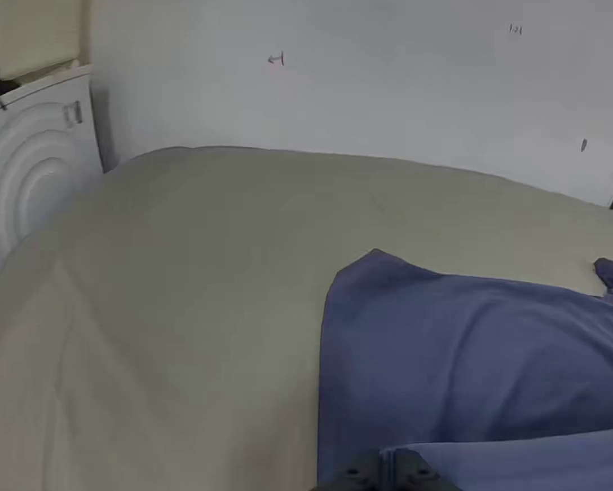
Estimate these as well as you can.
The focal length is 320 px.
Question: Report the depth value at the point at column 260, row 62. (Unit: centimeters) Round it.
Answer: 87 cm

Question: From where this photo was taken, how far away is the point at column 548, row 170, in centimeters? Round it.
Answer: 83 cm

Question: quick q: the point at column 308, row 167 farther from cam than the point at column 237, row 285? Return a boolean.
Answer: true

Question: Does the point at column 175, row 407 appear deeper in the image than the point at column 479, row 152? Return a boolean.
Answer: false

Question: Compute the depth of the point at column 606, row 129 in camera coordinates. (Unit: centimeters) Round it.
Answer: 69 cm

